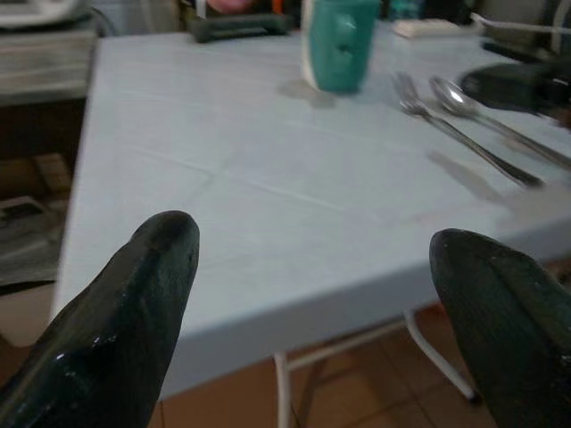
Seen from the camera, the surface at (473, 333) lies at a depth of 79 millimetres.
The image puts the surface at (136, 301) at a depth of 63 millimetres.
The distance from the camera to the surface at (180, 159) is 287 millimetres.
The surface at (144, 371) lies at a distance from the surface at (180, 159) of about 239 millimetres.
